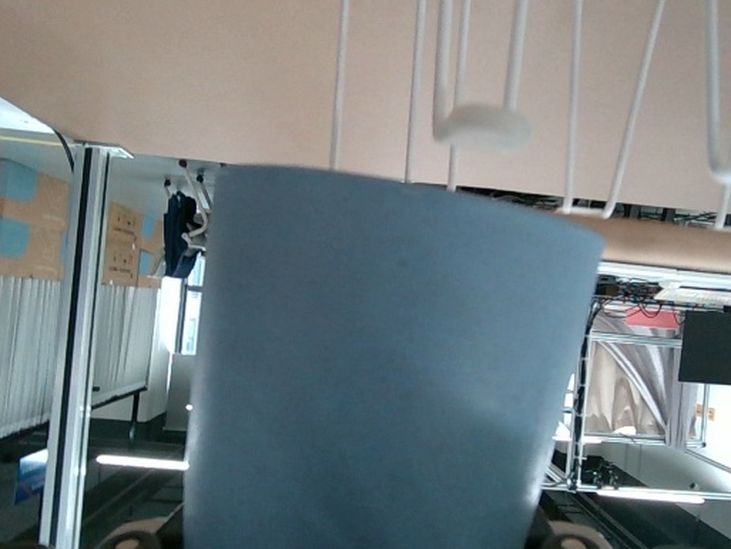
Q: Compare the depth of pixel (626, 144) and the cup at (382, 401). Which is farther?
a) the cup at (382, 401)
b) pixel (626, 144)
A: b
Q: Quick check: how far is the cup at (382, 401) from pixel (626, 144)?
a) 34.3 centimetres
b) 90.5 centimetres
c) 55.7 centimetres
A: c
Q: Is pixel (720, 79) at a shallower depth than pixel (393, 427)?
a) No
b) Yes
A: a
